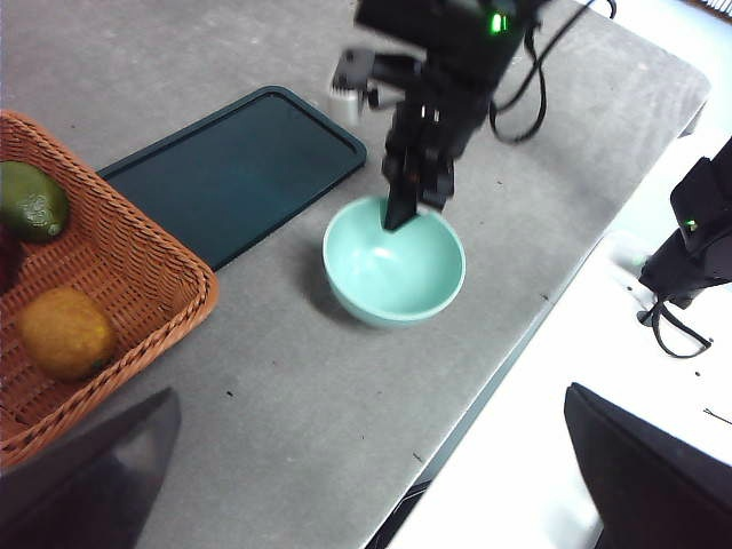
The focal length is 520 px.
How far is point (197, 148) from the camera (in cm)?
56.2
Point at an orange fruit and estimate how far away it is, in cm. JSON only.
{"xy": [66, 332], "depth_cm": 36.5}
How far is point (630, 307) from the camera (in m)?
0.538
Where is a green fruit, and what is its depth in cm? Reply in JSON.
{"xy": [29, 200], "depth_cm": 41.8}
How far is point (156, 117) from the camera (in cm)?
58.3
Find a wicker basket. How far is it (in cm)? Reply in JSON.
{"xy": [127, 269], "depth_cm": 44.3}
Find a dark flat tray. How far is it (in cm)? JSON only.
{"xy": [229, 166], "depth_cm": 55.4}
